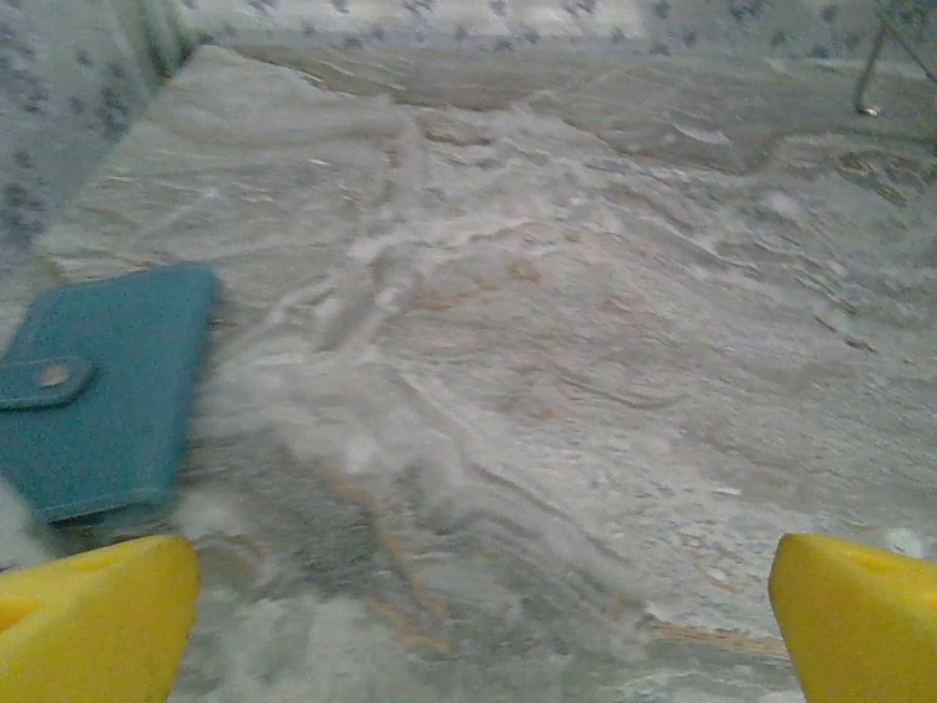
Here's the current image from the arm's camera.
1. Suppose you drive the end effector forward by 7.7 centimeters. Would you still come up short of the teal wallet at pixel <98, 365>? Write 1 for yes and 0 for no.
1
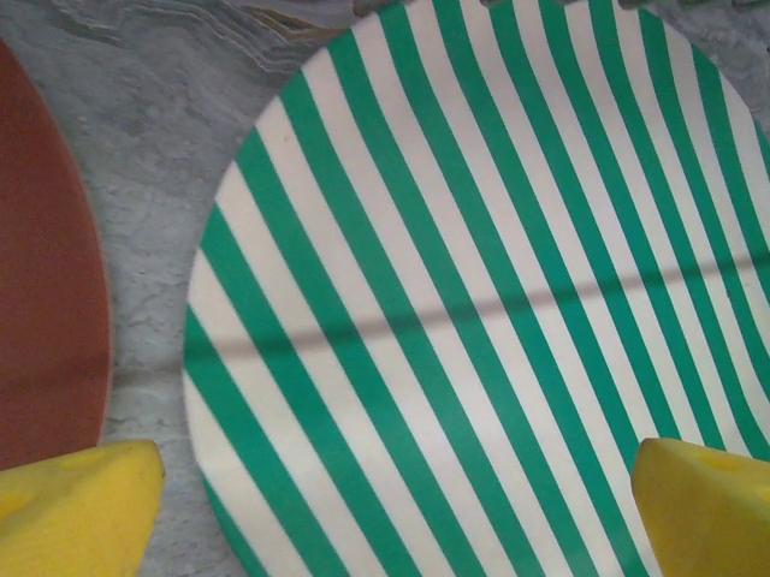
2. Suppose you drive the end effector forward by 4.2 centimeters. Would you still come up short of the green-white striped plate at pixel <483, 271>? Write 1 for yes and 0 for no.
1
